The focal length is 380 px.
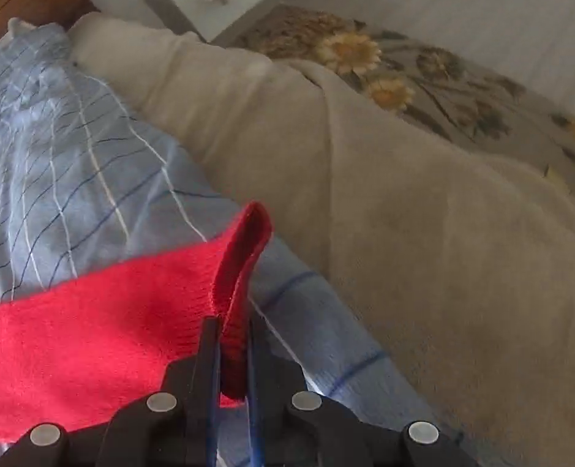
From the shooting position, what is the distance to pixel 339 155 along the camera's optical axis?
239 mm

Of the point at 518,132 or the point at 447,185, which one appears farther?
the point at 518,132

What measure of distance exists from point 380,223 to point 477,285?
0.212 feet

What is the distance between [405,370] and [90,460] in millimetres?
137

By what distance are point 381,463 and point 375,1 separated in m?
1.519

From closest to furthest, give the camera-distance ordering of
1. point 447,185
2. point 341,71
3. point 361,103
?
point 447,185, point 361,103, point 341,71

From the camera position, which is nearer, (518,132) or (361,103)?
(361,103)

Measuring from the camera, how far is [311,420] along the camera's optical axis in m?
0.073

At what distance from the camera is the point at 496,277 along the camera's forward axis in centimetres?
16.4

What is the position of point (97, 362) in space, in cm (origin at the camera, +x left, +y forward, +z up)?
(10.9, 19.0, -7.6)

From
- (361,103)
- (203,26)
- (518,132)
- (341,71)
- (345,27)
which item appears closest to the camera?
(361,103)

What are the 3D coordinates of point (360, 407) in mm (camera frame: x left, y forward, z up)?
(-28, 125, -62)

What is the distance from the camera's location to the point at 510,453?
11.8cm

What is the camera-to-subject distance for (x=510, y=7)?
91.6 centimetres

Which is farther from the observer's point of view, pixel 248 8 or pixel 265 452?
pixel 248 8

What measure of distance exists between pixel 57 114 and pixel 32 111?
0.727 feet

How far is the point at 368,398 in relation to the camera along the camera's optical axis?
0.127 m

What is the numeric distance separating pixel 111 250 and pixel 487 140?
821mm

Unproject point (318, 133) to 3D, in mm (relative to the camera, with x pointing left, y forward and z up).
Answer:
(-23, 261, 70)

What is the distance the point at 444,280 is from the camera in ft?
0.575

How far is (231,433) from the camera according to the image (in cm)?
13.8

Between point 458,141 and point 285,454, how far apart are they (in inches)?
34.36

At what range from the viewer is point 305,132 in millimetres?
268
